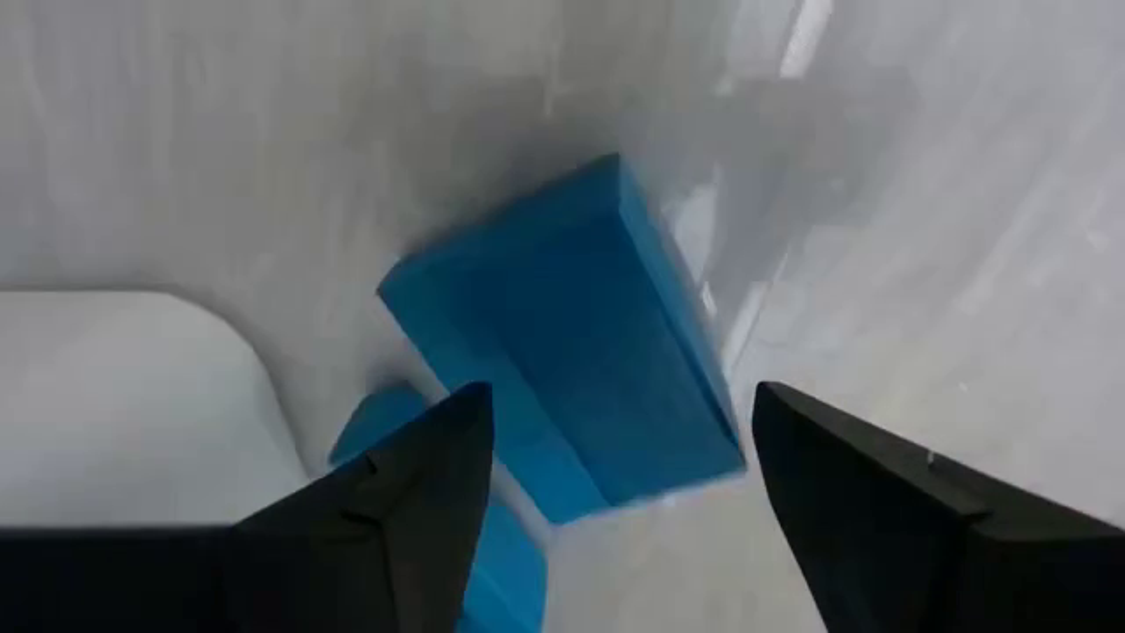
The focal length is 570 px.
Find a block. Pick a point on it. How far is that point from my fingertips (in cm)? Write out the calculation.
Where the fingertips would meet: pixel (619, 416), depth ≈ 10.9 cm
Block: pixel (563, 343), depth ≈ 10.8 cm
Forward = object depth - fingertip depth = 10.8 - 10.9 = -0.1 cm
Right of the fingertips ≈ -1.1 cm
Down from the fingertips ≈ -1.4 cm
Distance = √(forward² + right² + down²) = √((-0.1)² + (-1.1)² + (-1.4)²) = 1.8 cm
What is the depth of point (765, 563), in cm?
16.9
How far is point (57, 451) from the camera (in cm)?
9.1
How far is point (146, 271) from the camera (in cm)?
13.4
